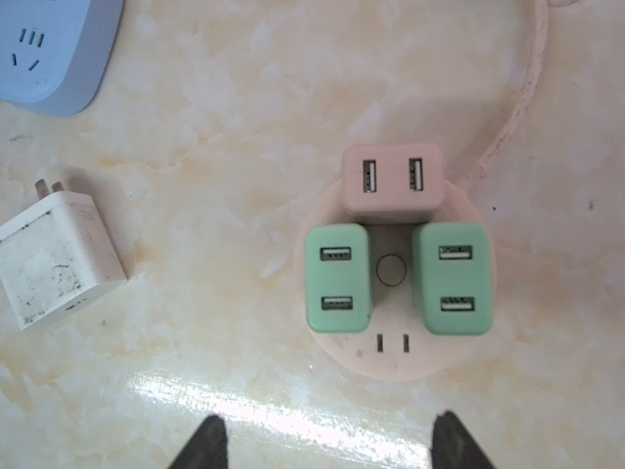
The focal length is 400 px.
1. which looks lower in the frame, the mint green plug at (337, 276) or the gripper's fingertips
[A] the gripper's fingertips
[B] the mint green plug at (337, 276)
[A]
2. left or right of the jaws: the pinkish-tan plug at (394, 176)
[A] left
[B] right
[B]
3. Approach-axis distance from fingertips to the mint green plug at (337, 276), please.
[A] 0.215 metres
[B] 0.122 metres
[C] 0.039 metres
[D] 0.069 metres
[D]
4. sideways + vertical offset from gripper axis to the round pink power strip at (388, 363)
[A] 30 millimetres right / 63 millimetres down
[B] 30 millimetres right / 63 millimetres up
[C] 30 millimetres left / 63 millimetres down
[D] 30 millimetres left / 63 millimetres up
[A]
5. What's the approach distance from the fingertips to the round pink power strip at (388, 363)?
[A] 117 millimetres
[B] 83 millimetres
[B]
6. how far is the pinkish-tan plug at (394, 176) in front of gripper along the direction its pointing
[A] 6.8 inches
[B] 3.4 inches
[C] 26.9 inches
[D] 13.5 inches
[B]
